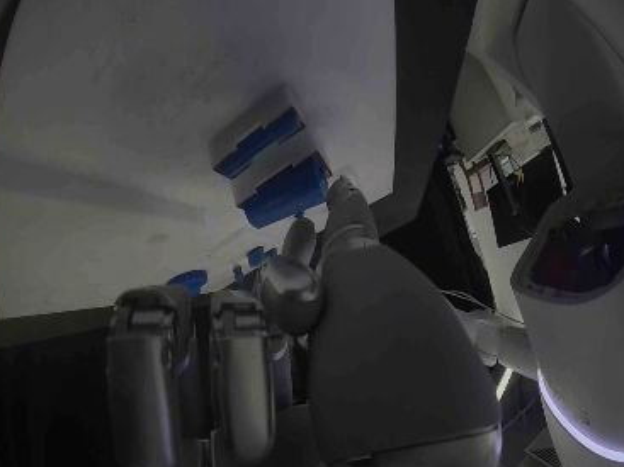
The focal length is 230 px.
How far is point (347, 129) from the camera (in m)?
0.165
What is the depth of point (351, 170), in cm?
22.8
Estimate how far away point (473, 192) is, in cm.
226.4
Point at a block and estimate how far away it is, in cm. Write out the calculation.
Location: (283, 191)
Edge pixels: (246, 215), (328, 174)
Span in the image = √((328 - 246)² + (215 - 174)²) = 92 px
Physical span ≈ 6.3 cm
Distance = focal length × physical span / span in the image = 230 × 6.3 / 92 = 15.8 cm
